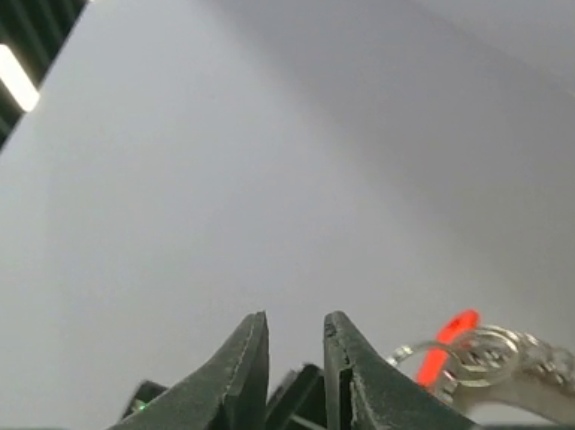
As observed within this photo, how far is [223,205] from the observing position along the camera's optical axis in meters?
0.831

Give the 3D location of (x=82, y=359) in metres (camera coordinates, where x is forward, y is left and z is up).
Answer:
(0.760, 0.270, -0.190)

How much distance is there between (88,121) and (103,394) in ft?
1.225

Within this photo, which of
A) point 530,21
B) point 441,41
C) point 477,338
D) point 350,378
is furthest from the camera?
point 441,41

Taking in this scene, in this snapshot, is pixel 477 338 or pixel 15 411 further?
pixel 15 411

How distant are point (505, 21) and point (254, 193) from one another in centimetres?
44.9

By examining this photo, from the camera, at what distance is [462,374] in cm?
18.2

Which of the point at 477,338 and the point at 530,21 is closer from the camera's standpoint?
the point at 477,338

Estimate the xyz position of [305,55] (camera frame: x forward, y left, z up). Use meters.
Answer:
(0.892, -0.027, 0.235)

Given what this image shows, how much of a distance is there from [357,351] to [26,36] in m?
3.165

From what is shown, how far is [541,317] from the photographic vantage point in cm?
86.6

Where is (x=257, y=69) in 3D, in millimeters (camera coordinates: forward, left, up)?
(877, 44, 211)

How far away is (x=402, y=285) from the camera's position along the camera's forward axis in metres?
0.846

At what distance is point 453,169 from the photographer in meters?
0.894

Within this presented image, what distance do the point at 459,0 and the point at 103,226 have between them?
60.8 cm

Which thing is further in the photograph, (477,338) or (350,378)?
(477,338)

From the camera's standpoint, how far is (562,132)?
3.070 feet

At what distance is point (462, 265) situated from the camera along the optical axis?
2.841 ft

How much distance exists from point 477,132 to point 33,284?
68.0cm

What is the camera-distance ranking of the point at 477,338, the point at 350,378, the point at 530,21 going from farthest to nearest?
the point at 530,21 > the point at 477,338 > the point at 350,378

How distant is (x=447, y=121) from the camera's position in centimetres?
90.8

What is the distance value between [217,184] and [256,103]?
13.3 cm

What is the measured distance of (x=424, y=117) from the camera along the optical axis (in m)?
0.903
